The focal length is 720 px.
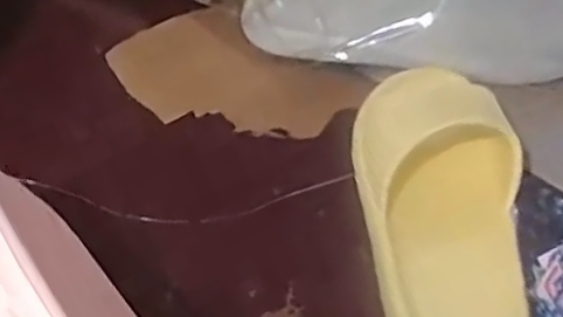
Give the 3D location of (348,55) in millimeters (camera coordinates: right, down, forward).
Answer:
(52, -80, 575)

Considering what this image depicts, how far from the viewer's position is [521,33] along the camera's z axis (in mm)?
581

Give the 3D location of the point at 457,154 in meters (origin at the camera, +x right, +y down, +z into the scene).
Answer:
(0.110, -0.002, 0.462)

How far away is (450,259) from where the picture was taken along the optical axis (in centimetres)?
44.1

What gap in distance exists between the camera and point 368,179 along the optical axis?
48.9 cm

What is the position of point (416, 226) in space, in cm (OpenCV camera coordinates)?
(8.3, 4.2, 45.1)

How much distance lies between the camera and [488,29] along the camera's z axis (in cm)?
56.9

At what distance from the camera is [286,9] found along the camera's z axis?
1.923ft

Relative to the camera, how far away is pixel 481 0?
22.49 inches

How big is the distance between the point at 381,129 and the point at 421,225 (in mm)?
84

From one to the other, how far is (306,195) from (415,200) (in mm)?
80

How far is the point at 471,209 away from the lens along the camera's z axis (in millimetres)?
455

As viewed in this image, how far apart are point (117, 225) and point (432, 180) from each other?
205mm

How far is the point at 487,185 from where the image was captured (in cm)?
45.7

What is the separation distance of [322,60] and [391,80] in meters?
0.07

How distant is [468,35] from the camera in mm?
563

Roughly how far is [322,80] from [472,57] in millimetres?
114
